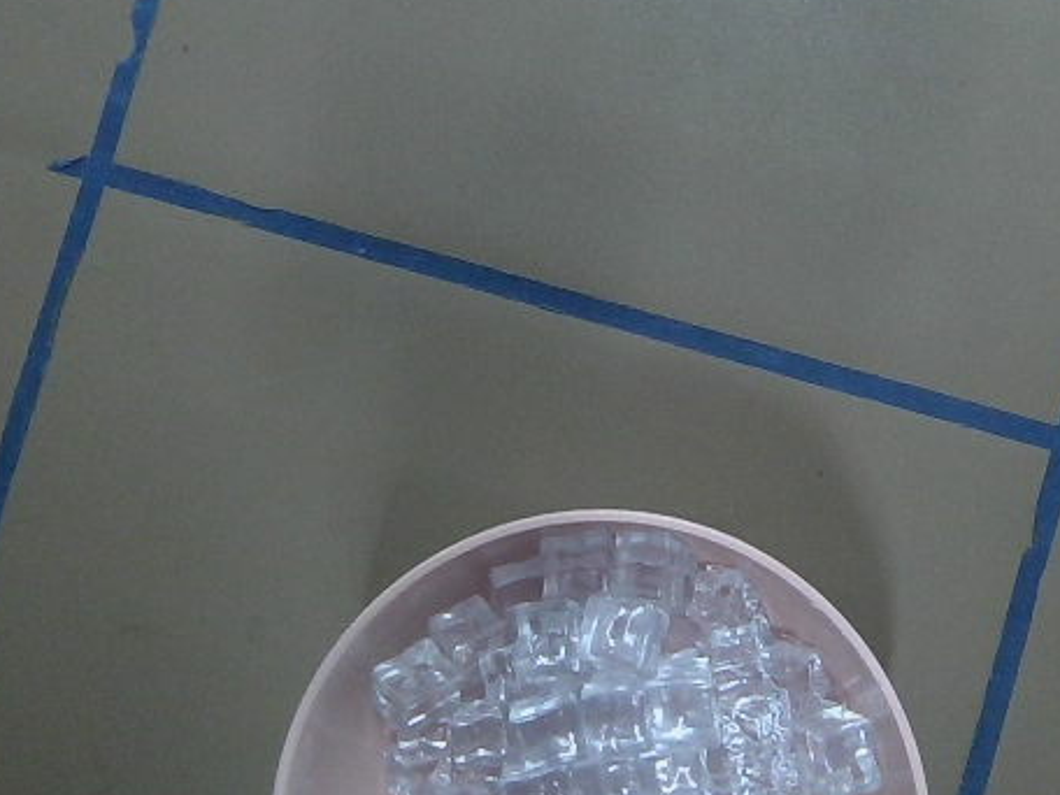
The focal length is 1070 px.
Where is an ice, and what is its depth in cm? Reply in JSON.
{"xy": [624, 633], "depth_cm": 36.1}
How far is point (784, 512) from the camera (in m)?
0.43
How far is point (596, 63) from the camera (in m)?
0.43
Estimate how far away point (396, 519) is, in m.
0.43
